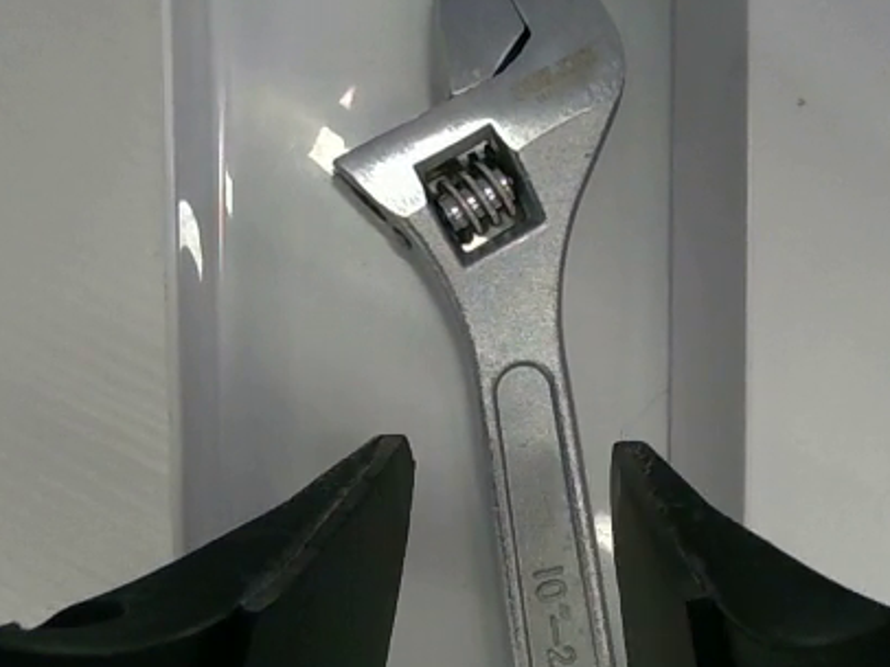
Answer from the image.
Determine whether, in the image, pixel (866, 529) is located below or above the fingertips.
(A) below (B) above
(A) below
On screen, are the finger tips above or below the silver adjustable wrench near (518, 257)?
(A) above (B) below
(B) below
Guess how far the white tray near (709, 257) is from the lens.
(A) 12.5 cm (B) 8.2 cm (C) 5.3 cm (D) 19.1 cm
(D) 19.1 cm
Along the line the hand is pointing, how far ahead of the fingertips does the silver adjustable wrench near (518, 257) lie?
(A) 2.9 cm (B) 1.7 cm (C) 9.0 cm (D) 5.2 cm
(D) 5.2 cm
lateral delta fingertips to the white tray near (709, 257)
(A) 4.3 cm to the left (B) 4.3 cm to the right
(B) 4.3 cm to the right
